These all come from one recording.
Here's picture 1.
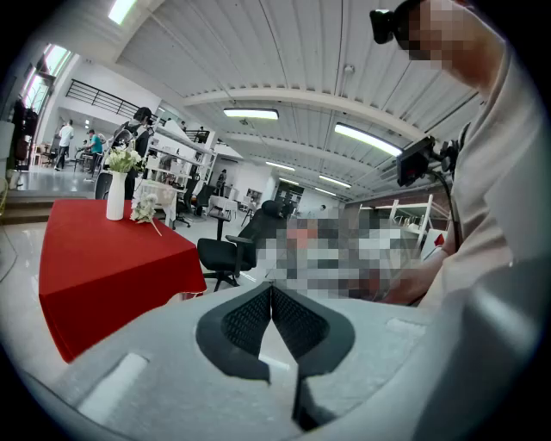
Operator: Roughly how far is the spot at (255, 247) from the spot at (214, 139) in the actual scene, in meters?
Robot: Between the spot at (255, 247) and the spot at (214, 139), the distance is 4.11 m.
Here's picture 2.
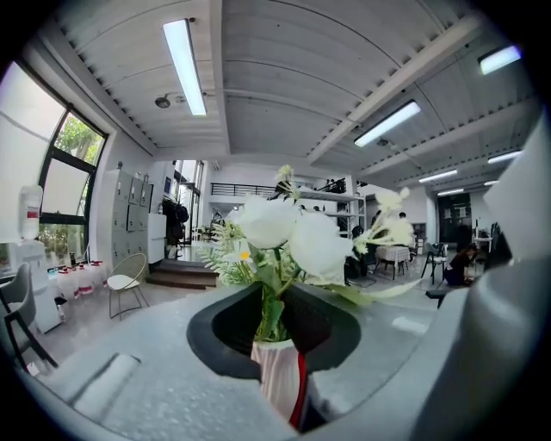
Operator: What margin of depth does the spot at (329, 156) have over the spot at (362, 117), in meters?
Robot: Behind the spot at (362, 117), at a greater camera distance, sits the spot at (329, 156), by 1.53 m.
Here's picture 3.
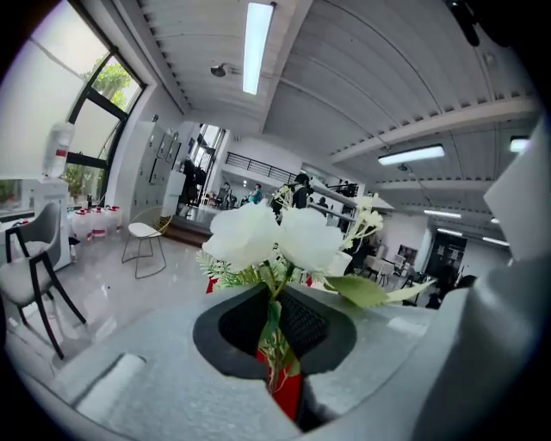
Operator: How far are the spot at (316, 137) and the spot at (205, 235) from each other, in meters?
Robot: In the real scene, the spot at (316, 137) and the spot at (205, 235) are separated by 3.22 m, point to point.
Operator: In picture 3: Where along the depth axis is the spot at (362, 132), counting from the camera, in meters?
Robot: The camera is separated from the spot at (362, 132) by 1.84 m.
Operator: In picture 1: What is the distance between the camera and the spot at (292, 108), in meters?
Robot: The distance between the lens and the spot at (292, 108) is 2.03 m.
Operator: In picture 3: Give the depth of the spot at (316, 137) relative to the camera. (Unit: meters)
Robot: From the lens, the spot at (316, 137) is about 2.55 m away.
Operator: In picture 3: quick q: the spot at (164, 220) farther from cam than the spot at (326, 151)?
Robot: no
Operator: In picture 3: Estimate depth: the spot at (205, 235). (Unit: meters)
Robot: The range from the camera to the spot at (205, 235) is 2.53 m.
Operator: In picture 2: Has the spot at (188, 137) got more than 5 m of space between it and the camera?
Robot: no
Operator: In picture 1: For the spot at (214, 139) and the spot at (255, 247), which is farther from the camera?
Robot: Between the spot at (214, 139) and the spot at (255, 247), the greater distance from the camera belongs to the spot at (214, 139).
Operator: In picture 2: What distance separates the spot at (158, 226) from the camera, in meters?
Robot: The spot at (158, 226) has a depth from the camera of 2.23 m.
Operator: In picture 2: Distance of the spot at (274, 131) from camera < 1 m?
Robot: no
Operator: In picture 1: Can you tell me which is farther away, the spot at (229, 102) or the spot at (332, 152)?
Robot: Between the spot at (332, 152) and the spot at (229, 102), the one that lies farther from the camera is the spot at (332, 152).
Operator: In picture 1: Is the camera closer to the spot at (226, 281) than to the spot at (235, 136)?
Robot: yes
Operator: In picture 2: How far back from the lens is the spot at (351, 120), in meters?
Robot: The image puts the spot at (351, 120) at a depth of 1.52 m.
